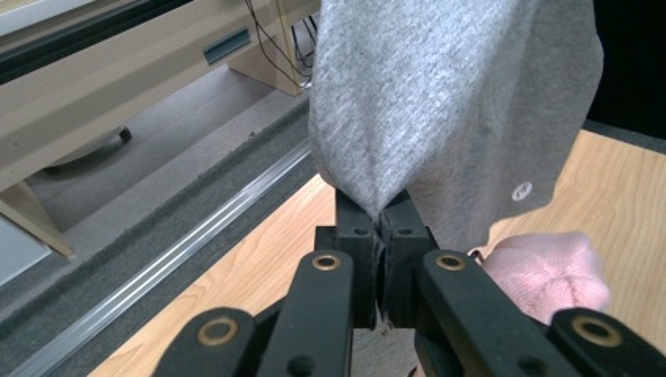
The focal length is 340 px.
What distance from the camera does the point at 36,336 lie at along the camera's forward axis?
1.022m

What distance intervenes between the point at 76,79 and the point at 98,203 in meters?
0.558

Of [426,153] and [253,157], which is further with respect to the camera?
[253,157]

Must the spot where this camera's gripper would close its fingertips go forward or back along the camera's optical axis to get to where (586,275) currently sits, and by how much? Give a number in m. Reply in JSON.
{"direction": "forward", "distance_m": 0.044}

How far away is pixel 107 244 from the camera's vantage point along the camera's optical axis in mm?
1220

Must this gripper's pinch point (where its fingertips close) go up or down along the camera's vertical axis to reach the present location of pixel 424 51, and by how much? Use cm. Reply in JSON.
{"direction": "up", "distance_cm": 4.3}

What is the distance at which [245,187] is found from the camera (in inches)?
51.58

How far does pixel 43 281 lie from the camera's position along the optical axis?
1.148 metres

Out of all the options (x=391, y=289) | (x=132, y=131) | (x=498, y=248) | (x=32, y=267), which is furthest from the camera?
(x=132, y=131)

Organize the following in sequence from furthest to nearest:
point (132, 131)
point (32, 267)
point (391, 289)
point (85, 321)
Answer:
point (132, 131) → point (32, 267) → point (85, 321) → point (391, 289)

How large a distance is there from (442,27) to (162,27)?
1.278 meters

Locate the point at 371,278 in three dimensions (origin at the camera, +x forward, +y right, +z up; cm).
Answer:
(8.4, 0.9, -2.2)

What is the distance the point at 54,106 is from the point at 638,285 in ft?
4.403

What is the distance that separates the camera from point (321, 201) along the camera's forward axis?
0.462m

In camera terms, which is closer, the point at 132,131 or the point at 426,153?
the point at 426,153

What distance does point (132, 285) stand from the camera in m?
1.083

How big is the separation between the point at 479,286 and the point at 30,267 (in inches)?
62.58

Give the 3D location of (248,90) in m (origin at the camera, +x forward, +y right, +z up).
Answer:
(1.776, -0.442, 0.513)

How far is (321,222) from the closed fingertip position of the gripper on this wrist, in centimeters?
32.7

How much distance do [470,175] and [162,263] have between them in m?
1.192

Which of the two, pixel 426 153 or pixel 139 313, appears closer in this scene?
pixel 426 153

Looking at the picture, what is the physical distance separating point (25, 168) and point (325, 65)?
4.283 ft

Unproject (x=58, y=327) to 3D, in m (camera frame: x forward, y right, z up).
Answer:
(1.030, -0.837, -0.423)

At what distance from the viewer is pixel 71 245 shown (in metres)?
1.234

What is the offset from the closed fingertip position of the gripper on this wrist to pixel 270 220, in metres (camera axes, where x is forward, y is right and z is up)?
(0.336, -0.092, -0.035)

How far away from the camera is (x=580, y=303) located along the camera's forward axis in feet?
0.482

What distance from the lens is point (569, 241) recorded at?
0.189 metres
